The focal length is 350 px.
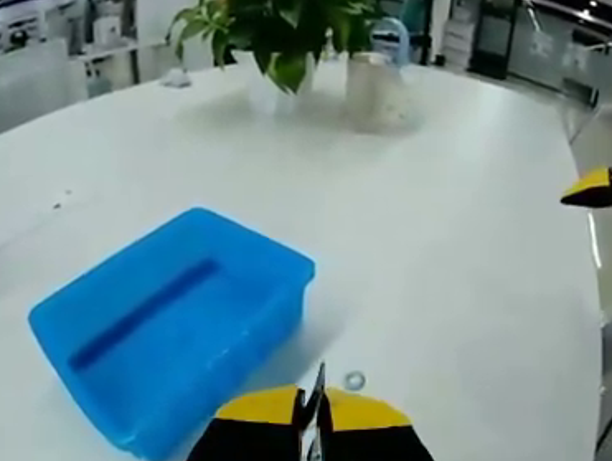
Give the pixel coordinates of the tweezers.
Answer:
(317, 394)

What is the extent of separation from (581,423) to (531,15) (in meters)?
6.309

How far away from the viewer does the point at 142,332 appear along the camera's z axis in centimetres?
23.5

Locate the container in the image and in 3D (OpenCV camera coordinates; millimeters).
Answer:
(172,314), at (-104, 66, 253)

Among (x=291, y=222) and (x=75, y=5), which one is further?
(x=75, y=5)

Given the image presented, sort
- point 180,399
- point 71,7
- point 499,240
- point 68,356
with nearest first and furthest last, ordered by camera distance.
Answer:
point 180,399
point 68,356
point 499,240
point 71,7

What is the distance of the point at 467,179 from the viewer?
479mm

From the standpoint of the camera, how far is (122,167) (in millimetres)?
459

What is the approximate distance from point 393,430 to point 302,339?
17.2 cm

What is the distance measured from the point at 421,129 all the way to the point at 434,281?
44.0 centimetres

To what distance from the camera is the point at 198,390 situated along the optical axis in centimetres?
17.1

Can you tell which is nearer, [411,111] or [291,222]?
[291,222]

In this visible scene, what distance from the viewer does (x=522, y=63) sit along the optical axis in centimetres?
448.6

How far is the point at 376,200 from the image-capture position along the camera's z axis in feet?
1.346

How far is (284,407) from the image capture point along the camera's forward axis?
0.088 metres

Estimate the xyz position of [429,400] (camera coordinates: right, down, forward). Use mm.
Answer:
(82, 115, 204)

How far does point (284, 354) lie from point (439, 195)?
11.88 inches

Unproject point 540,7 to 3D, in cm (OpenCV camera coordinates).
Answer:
(380.5, -360.1, 384.3)

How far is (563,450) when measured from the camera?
0.156 metres
